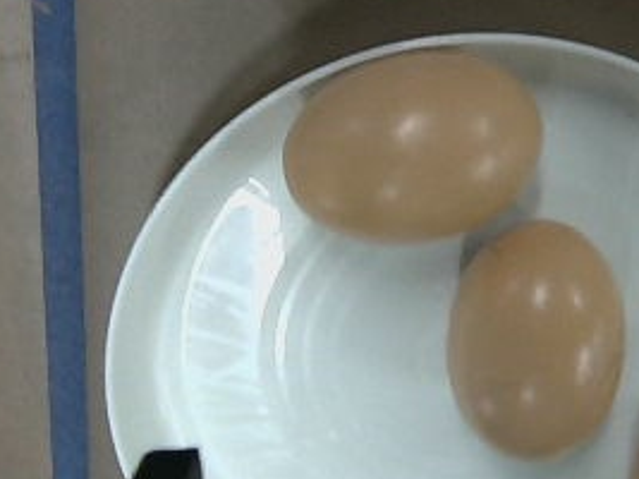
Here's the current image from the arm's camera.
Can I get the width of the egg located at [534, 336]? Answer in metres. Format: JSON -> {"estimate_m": 0.043}
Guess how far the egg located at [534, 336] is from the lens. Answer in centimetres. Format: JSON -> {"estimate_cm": 25.8}
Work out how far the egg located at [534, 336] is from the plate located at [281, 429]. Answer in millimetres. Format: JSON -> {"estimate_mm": 82}
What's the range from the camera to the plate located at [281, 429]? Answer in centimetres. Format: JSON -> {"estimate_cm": 29.7}
